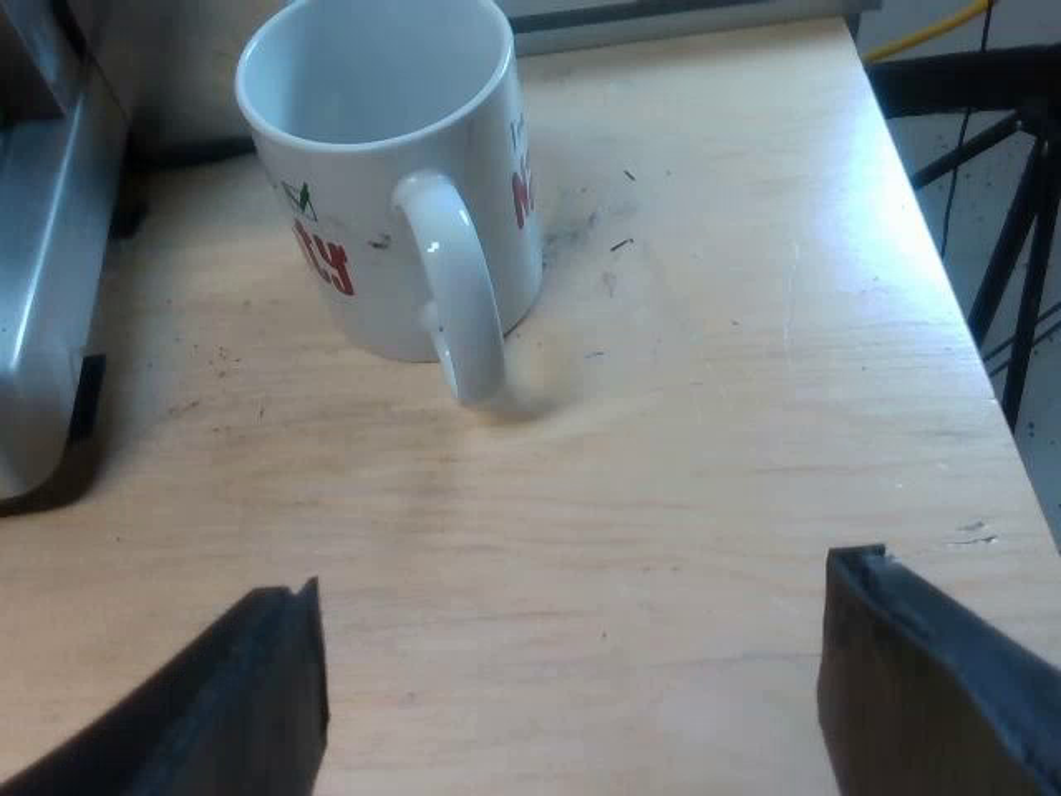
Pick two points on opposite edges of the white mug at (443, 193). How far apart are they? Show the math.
Real size: about 7.7 cm
Edges: (290, 215), (530, 182)
Size in the image = sqrt((530 - 290)^2 + (215 - 182)^2) = 242 px
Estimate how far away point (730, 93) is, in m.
0.420
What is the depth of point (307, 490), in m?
0.329
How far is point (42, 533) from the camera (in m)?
0.328
